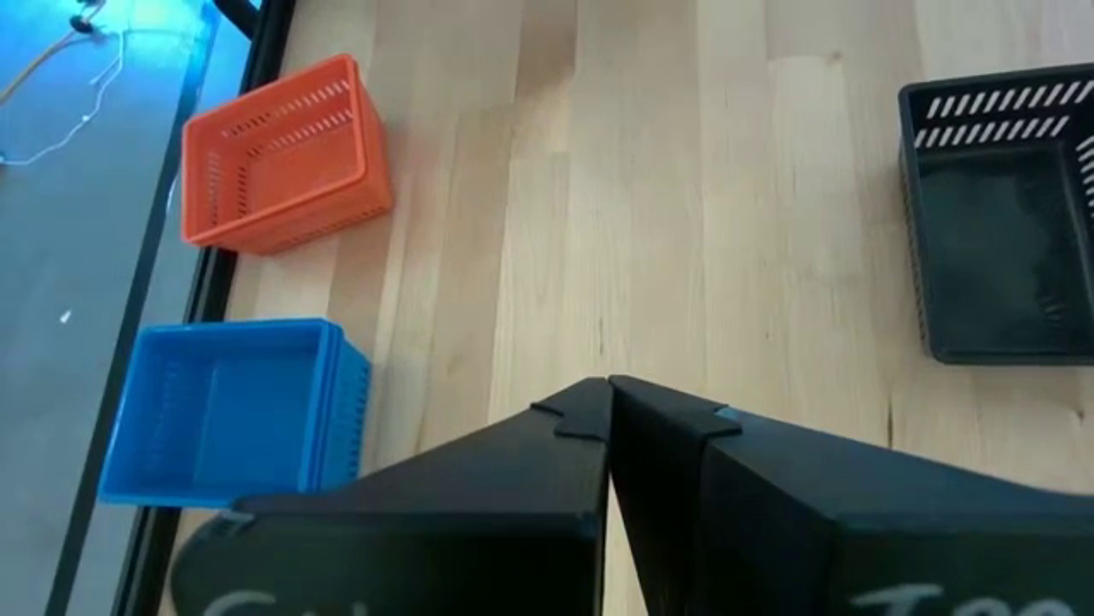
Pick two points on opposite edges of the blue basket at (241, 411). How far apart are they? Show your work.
True size ≈ 15.9 cm
Edge pixels: (118, 414), (363, 414)
Size in the image = 363 - 118 = 245 px
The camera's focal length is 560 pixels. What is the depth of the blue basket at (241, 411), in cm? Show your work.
Distance = focal length · true size / size in the image = 560 · 15.9 / 245 = 36.3 cm
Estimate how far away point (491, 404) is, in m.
0.368
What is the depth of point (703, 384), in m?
0.338
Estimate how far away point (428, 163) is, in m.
0.451
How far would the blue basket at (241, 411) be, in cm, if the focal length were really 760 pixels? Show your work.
Distance = focal length · true size / size in the image = 760 · 15.9 / 245 = 49.3 cm
